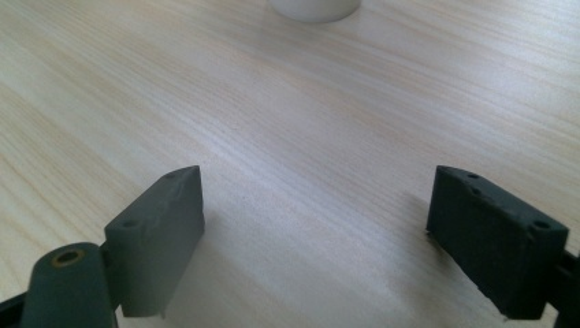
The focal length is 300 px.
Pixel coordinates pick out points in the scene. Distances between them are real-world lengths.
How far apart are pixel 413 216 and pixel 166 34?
0.528ft

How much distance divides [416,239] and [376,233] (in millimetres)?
15

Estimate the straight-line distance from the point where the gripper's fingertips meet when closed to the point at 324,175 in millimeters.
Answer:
12

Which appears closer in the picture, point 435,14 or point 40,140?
point 40,140

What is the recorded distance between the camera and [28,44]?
0.537ft

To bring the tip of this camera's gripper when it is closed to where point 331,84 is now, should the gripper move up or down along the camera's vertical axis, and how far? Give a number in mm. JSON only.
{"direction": "up", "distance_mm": 46}

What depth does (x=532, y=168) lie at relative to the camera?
0.392 feet

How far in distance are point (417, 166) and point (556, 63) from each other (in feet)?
0.31

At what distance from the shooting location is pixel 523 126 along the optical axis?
0.424ft

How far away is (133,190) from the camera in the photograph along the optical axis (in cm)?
11.9

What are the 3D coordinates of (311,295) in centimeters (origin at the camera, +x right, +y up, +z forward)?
(0.7, -4.5, 10.0)

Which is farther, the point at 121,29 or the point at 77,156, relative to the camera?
the point at 121,29

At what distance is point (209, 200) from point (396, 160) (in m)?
0.08

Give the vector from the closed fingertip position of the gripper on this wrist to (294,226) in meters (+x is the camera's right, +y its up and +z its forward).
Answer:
(-0.007, -0.017, 0.000)

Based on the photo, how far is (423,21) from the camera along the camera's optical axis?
0.538ft

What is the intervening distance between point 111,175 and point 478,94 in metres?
0.17

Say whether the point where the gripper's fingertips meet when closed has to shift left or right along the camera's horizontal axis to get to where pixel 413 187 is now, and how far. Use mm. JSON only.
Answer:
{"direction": "right", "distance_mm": 41}

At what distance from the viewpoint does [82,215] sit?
11.3cm

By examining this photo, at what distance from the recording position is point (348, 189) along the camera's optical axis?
12.0cm

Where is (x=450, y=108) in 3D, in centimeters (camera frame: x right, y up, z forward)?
(7.4, 2.5, 13.6)

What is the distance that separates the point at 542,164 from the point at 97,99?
20.0cm

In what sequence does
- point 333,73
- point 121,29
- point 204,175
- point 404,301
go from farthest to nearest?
point 121,29 > point 333,73 > point 204,175 > point 404,301

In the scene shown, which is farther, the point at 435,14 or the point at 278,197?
the point at 435,14

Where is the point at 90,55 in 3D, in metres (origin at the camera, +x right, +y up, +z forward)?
(-0.108, 0.059, 0.160)

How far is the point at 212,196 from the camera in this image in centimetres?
11.8

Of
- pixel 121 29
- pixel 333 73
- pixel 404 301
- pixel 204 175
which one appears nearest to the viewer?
pixel 404 301

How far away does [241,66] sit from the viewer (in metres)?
0.15
